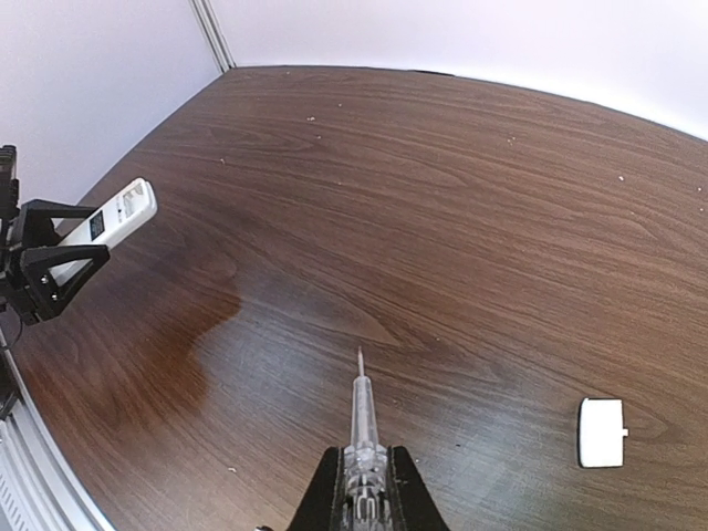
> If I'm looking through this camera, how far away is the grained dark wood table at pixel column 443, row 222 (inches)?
13.7 in
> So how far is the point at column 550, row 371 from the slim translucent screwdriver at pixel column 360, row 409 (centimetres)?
19.6 cm
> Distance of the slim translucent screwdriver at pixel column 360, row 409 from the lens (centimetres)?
11.2 cm
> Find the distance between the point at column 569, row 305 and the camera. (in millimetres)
271 mm
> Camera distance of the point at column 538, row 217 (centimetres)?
33.1 cm
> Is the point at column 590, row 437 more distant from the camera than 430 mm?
no
